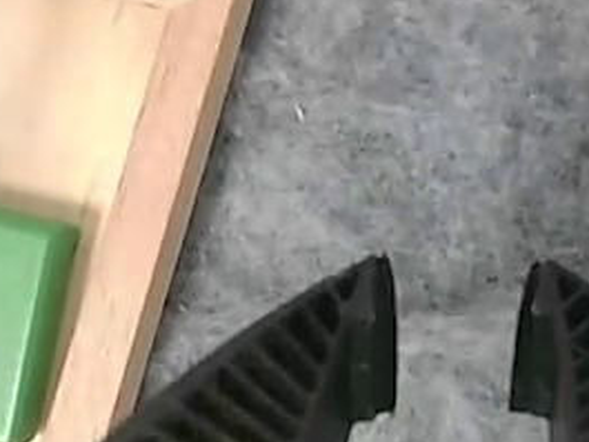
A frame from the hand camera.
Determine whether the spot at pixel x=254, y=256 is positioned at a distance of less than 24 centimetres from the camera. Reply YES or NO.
YES
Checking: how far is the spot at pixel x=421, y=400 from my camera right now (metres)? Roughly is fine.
The depth is 0.16 metres.
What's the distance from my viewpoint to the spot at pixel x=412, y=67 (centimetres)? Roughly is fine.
Close to 16 centimetres.
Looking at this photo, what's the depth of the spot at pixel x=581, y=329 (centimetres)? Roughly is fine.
11 centimetres, roughly.
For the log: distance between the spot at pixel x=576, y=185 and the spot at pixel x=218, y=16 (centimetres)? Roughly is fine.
Roughly 6 centimetres.
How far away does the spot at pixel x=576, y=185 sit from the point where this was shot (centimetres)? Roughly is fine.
About 15 centimetres.
